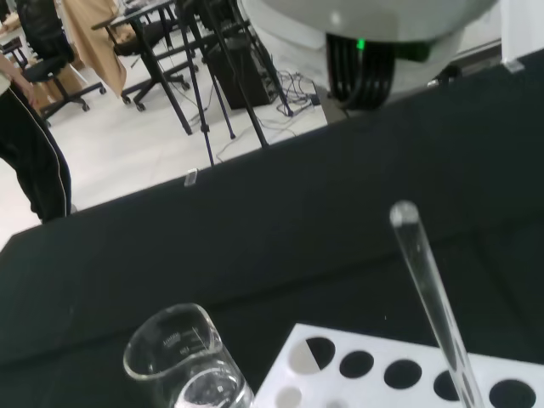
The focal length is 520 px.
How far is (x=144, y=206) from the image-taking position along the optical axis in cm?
81.0

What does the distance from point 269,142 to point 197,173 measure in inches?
75.47

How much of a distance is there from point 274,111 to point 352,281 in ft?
8.659

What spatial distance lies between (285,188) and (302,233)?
0.377 feet

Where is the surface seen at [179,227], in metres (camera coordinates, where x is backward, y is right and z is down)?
(-0.714, -0.130, 0.031)

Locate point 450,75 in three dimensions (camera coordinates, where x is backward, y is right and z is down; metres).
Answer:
(-2.486, 0.838, -0.617)

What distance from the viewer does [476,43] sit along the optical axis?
242.6 centimetres

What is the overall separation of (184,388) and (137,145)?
3.240 m

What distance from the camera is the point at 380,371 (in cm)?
30.4

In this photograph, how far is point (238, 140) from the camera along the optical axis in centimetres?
290.8

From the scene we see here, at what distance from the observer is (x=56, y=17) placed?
15.750 feet

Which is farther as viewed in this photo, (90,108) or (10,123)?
(90,108)

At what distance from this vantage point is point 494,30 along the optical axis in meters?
2.396

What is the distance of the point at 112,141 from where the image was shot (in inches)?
147.09

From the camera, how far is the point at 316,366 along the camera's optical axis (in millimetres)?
340

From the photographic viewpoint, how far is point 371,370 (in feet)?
1.002

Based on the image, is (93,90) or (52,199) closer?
(52,199)

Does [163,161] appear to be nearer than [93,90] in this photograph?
Yes

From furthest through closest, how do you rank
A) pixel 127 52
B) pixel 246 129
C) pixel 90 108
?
1. pixel 90 108
2. pixel 127 52
3. pixel 246 129

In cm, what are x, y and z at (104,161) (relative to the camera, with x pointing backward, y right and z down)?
(-344.7, -112.0, -28.4)

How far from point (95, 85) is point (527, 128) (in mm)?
5054

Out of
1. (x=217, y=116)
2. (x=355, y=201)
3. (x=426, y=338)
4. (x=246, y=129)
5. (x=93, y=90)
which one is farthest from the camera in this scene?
(x=93, y=90)

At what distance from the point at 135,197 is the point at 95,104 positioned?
429.4 cm
